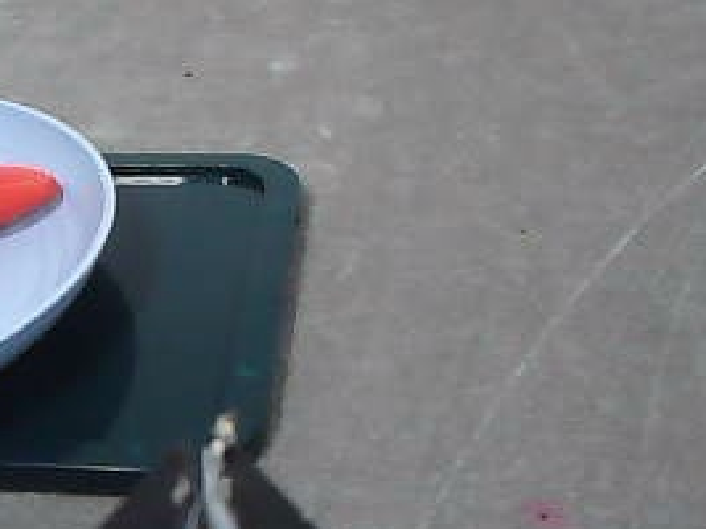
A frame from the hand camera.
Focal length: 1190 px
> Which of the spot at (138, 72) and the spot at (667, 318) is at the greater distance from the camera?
the spot at (138, 72)
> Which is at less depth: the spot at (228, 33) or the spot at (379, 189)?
the spot at (379, 189)
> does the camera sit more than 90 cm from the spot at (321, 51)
no
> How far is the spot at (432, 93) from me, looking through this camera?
48.7 cm
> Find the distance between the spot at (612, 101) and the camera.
47.9 cm
